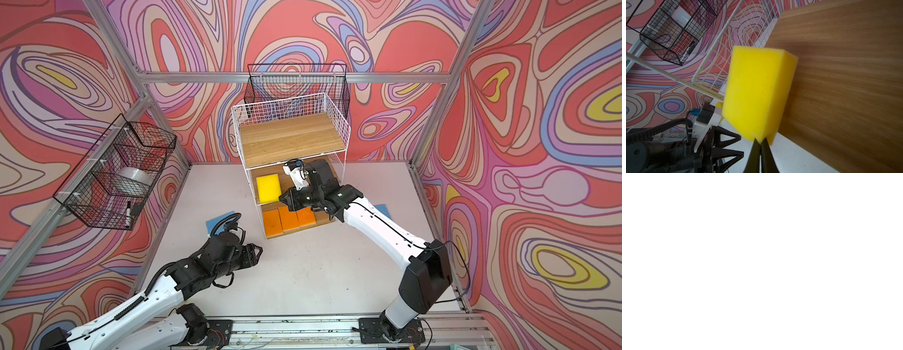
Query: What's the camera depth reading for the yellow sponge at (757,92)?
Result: 3.4 inches
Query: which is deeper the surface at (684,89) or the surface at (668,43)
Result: The surface at (684,89)
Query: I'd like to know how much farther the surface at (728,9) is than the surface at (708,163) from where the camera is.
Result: 12.4 inches
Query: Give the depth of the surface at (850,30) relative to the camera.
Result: 4.2 inches
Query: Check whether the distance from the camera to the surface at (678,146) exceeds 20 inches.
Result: No
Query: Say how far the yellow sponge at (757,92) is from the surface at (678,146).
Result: 9.9 inches
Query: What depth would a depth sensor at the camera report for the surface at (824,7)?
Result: 5.5 inches
